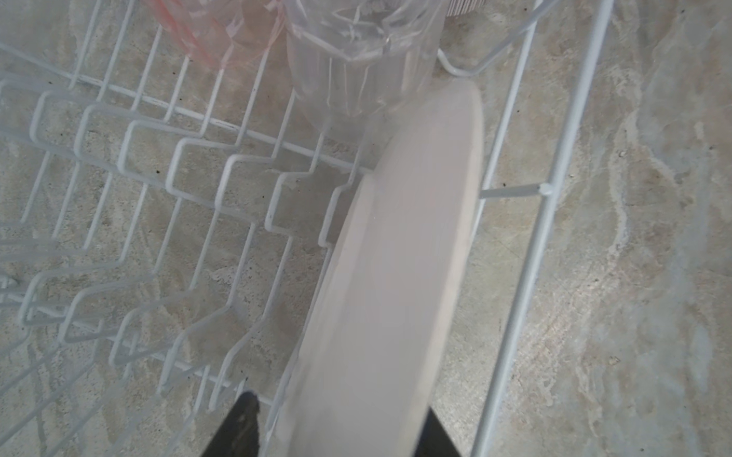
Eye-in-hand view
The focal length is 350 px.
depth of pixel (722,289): 24 centimeters
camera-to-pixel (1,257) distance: 23 centimeters
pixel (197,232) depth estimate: 24 centimeters
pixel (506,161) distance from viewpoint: 24 centimeters
